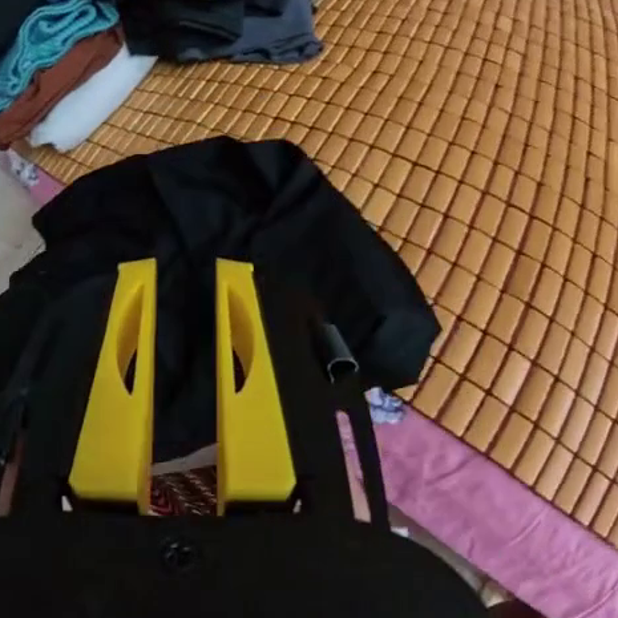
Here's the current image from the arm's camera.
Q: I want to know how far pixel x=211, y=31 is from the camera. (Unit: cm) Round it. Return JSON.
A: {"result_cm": 39}
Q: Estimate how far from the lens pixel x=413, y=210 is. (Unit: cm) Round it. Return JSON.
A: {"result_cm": 34}
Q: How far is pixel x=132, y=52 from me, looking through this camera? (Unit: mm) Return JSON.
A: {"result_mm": 423}
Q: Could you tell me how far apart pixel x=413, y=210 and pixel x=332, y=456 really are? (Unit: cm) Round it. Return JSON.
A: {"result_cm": 31}
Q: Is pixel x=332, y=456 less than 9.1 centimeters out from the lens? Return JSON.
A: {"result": true}
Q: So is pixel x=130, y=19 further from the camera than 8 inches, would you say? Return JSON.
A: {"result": true}
